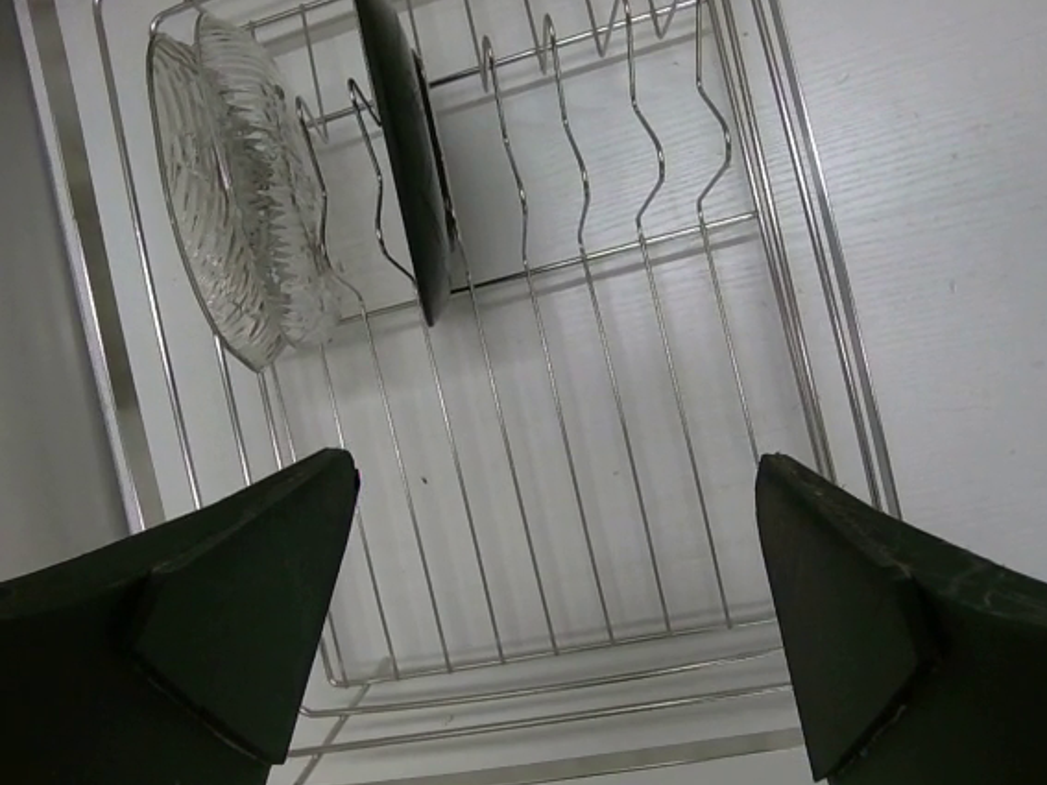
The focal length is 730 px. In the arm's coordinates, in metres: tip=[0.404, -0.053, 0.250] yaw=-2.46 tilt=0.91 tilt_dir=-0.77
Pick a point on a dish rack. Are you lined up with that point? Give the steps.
Dish rack: pixel (551, 579)
Where the gripper would land if lowered straight down: (642, 425)
Gap right in the image ≈ -0.050 m
Gap up in the image ≈ -0.083 m
Image right, in the arm's axes = (cos(yaw), sin(yaw)) = (cos(-2.46), sin(-2.46)) = (-0.777, -0.630)
Image up, in the arm's axes = (-sin(yaw), cos(yaw)) = (0.630, -0.777)
Move = gap right × image right + gap up × image up = -0.050 × (-0.777, -0.630) + (-0.083) × (0.630, -0.777) = (-0.013, 0.096) m
New position = tip + move = (0.404, -0.053) + (-0.013, 0.096) = (0.391, 0.043) m
Length of the move = √((-0.013)² + 0.096²) = 0.097 m
Lined up (within 0.02 m)? 0.097 ≥ 0.02, so no
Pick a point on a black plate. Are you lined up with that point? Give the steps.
Black plate: pixel (403, 111)
Where the gripper would land if lowered straight down: (642, 425)
Gap right in the image ≈ -0.079 m
Gap up in the image ≈ 0.122 m
Image right, in the arm's axes = (cos(yaw), sin(yaw)) = (cos(-2.46), sin(-2.46)) = (-0.777, -0.630)
Image up, in the arm's axes = (-sin(yaw), cos(yaw)) = (0.630, -0.777)
Move = gap right × image right + gap up × image up = -0.079 × (-0.777, -0.630) + 0.122 × (0.630, -0.777) = (0.138, -0.045) m
New position = tip + move = (0.404, -0.053) + (0.138, -0.045) = (0.542, -0.098) m
Length of the move = √(0.138² + (-0.045)²) = 0.145 m
Lined up (within 0.02 m)? 0.145 ≥ 0.02, so no
